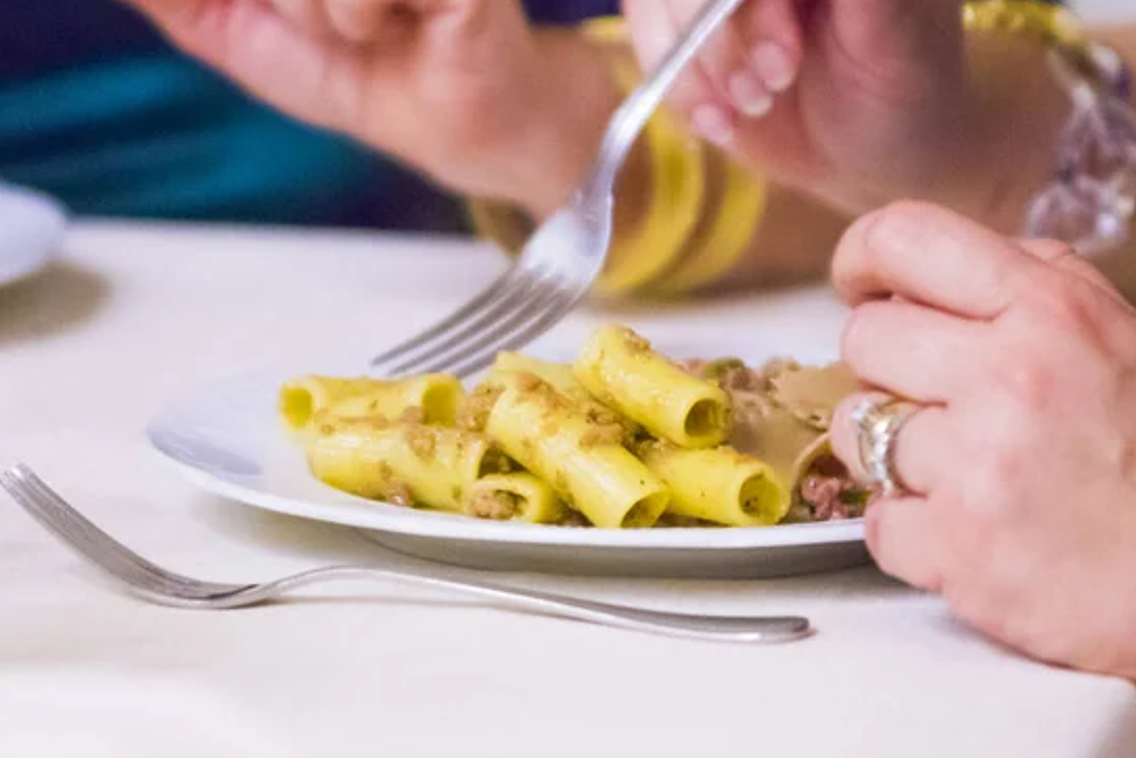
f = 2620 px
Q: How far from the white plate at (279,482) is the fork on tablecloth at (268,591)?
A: 68mm
